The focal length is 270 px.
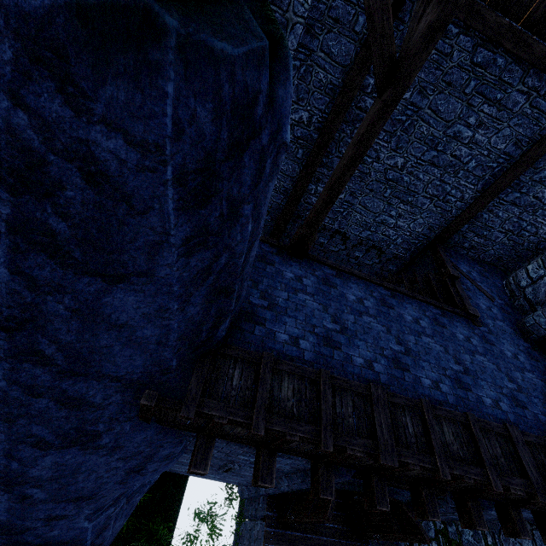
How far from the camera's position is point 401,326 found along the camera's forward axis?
6016mm

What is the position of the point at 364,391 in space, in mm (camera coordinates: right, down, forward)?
(1531, 1973, 4559)

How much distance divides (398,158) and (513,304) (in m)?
5.93

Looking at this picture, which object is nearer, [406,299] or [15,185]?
[15,185]

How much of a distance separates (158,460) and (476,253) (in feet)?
36.7

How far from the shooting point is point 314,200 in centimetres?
898

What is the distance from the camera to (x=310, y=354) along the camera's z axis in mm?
4676

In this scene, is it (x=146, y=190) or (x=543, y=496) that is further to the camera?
(x=543, y=496)

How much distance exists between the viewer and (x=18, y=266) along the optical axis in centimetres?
232

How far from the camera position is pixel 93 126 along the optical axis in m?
2.01

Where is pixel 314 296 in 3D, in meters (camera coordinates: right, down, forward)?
(0.85, 0.48, 5.62)

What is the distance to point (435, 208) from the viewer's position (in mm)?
8680

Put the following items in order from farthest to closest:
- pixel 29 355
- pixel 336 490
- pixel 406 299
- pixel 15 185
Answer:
pixel 336 490
pixel 406 299
pixel 29 355
pixel 15 185

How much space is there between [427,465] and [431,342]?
262 cm

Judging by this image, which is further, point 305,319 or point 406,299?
point 406,299

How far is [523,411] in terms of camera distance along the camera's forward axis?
5699 millimetres

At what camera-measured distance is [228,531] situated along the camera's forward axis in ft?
23.6

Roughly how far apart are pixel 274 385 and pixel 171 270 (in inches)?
93.0

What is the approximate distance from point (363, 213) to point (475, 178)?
3.19 metres

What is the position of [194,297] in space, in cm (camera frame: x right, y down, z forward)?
(-94, 29, 327)

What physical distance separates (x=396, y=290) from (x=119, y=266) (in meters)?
6.11

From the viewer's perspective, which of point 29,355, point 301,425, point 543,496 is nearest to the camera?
point 29,355

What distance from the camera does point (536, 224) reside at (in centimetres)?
868
